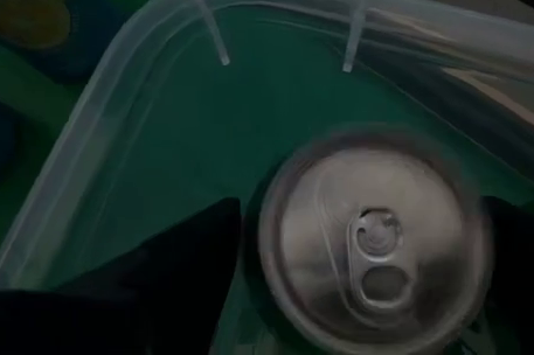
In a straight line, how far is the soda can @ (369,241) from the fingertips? Something like 28 mm.
